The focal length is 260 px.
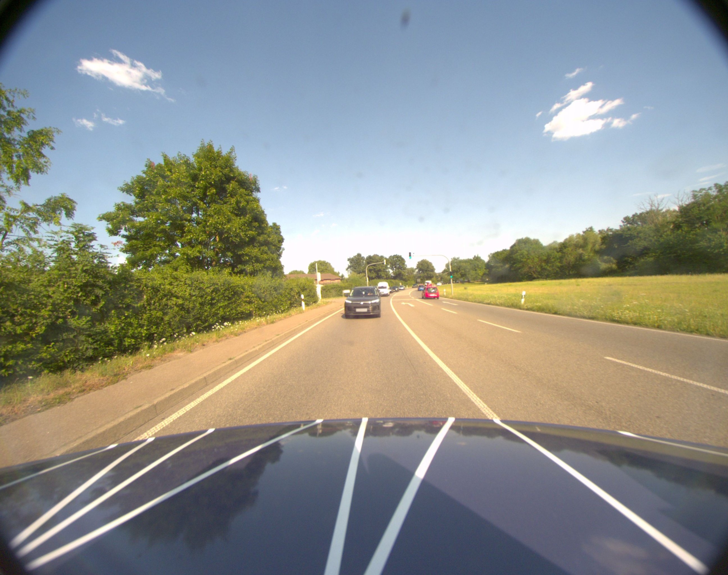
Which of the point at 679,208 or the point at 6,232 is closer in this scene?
the point at 6,232

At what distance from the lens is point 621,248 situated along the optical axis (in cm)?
6037

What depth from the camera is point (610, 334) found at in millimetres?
7718

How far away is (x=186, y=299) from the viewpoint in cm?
800

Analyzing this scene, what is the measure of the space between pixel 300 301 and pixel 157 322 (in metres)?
12.4

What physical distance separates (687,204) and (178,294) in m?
71.6

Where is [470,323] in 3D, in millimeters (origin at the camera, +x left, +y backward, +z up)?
(-4458, -10890, -1404)

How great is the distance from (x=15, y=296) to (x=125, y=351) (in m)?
1.92

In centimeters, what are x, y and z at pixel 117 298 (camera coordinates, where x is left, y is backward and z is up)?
(565, -583, -18)

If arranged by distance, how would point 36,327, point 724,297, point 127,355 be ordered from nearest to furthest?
point 36,327
point 127,355
point 724,297

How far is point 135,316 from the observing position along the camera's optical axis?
20.4 ft

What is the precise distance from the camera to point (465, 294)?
98.9 feet

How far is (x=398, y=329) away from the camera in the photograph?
10.1 metres

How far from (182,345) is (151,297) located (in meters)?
1.53

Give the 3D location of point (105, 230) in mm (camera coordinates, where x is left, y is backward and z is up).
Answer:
(13580, -13351, 3097)

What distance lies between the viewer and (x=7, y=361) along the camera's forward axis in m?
3.85

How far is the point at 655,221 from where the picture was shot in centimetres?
5010

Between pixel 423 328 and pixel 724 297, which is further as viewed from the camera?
pixel 724 297

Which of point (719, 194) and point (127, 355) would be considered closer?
point (127, 355)

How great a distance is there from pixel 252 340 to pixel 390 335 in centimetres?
444

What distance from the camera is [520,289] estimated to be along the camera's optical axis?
88.3 ft

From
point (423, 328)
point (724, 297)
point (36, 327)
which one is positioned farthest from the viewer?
point (724, 297)

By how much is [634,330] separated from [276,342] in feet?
37.4
